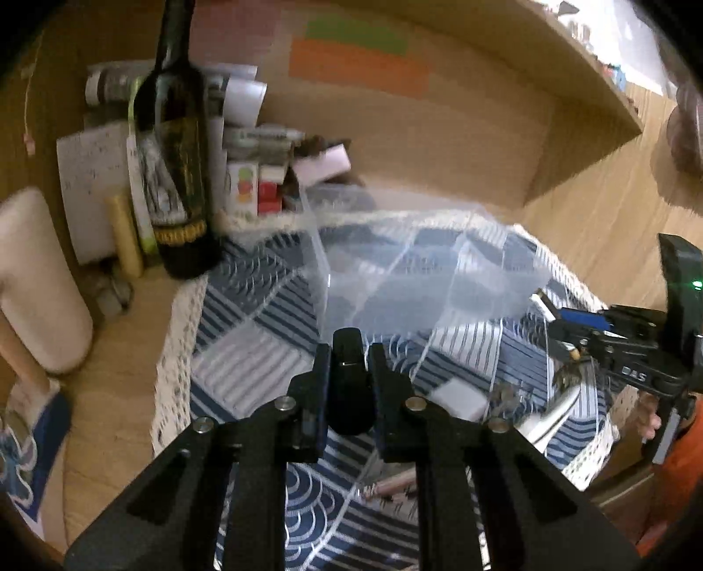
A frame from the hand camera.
Prompt: Need to know if point column 274, row 136 is further from the camera than point column 203, row 354. (Y/N)
Response: Y

Prompt: depth from camera for point column 502, row 135
No need to be exact.
Response: About 40 centimetres

Prompt: How far is point column 325, row 194 from where the picture was taken? No need to be exact.
Response: About 29 centimetres

Prompt: What is the distance between the camera and point column 346, row 336? No need to be exact.
Response: About 13 centimetres

Prompt: Which is nearer to us in this shot, point column 519, row 374 or point column 445, row 86?
Response: Point column 519, row 374

Prompt: Could you work out the distance between point column 274, row 136 and point column 346, row 336? No need to be exact.
Response: About 24 centimetres

Prompt: Length of the straight line joining point column 502, row 135 and point column 445, row 86? No need to be exact.
Response: About 16 centimetres

Prompt: Compute the norm of the vector from point column 203, row 354 to point column 325, row 194. No need to be exact.
Response: About 21 centimetres

